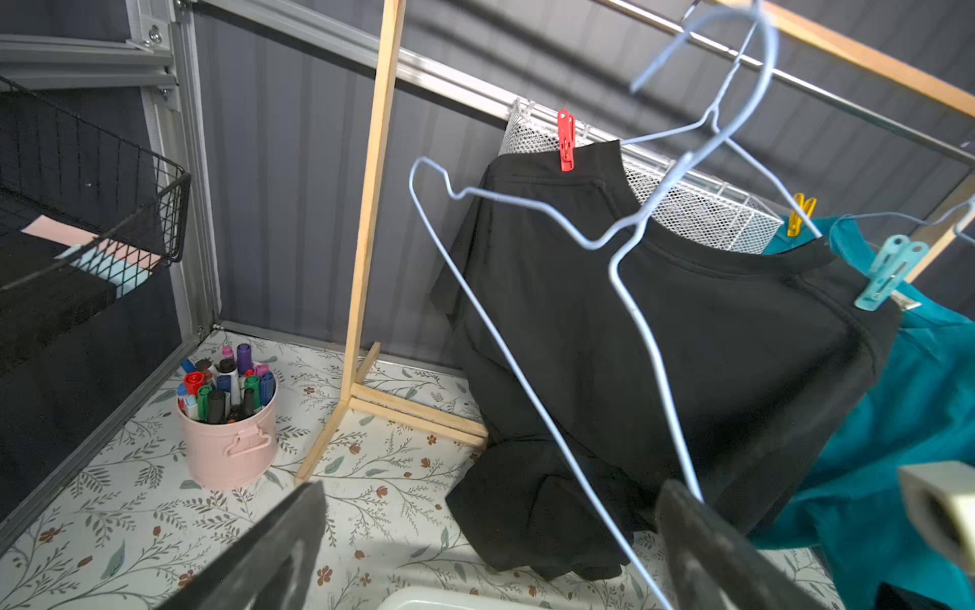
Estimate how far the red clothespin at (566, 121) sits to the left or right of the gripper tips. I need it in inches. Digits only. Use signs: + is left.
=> -3.2
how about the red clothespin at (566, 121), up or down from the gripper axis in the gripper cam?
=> up
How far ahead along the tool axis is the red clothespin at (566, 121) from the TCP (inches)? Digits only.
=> 12.9
